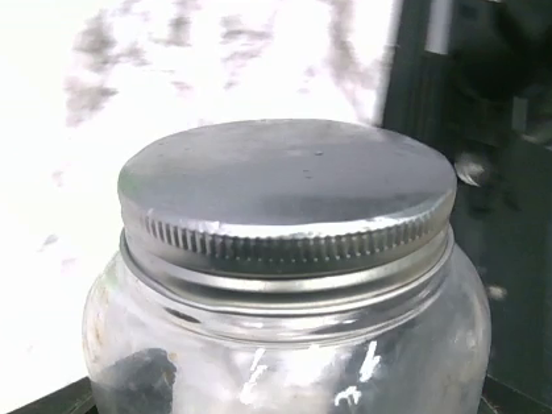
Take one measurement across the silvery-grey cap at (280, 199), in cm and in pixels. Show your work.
True span ≈ 4.6 cm
Endpoints: (120, 199), (453, 199)
Span in pixels = 453 - 120 = 333 px
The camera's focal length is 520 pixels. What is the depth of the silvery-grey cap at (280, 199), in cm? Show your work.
Depth = focal length · true span / span in pixels = 520 · 4.6 / 333 = 7.2 cm
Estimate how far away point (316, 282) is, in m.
0.063
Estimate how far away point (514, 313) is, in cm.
38.0
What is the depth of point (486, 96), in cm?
41.0
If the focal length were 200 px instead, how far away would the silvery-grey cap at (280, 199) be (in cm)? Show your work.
Depth = focal length · true span / span in pixels = 200 · 4.6 / 333 = 2.8 cm
